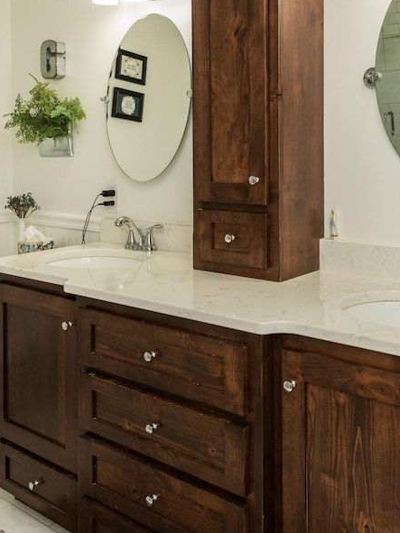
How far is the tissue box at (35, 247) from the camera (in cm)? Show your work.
Edge pixels: (17, 248), (53, 246)
Real span ≈ 17.4 cm
Apparent span = sqrt((53 - 17)^2 + (248 - 246)^2) = 36 px
Focal length ≈ 580 px
Distance = focal length * real span / apparent span = 580 * 17.4 / 36 = 280.3 cm
